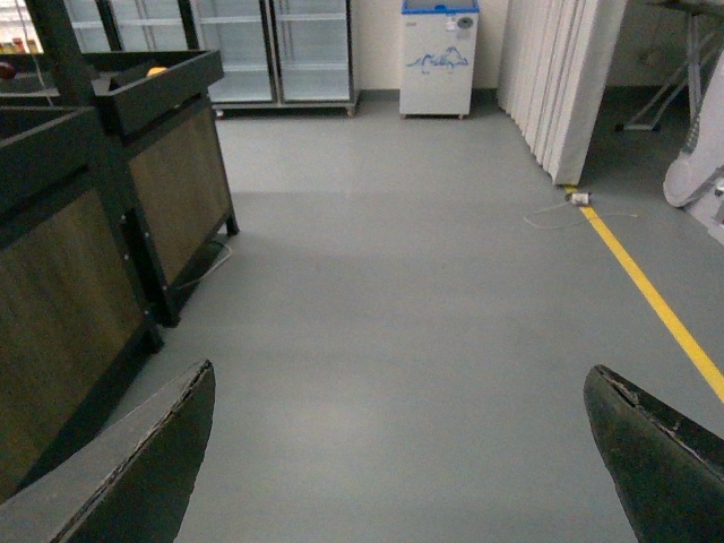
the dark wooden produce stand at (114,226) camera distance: 1128 mm
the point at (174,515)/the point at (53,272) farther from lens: the point at (53,272)
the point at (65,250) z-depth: 963 mm
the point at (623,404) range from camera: 86 mm
